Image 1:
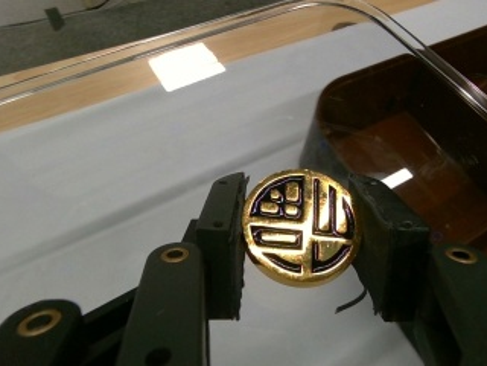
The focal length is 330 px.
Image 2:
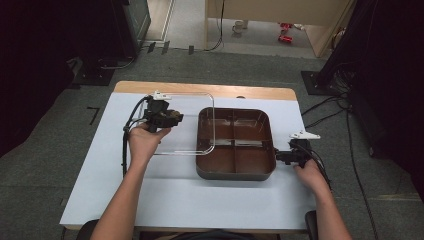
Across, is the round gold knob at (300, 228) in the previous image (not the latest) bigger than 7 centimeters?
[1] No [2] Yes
1
